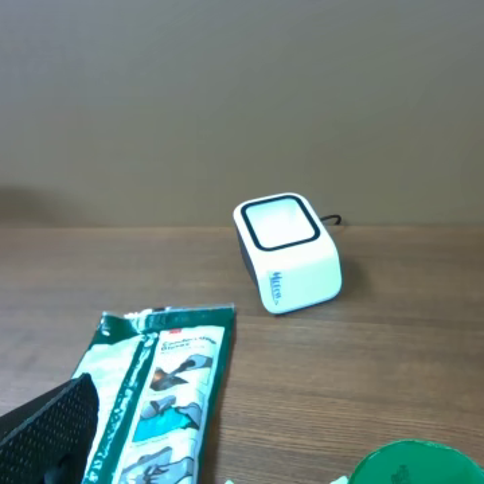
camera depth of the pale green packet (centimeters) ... 37.8
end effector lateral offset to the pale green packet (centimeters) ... left 13.4
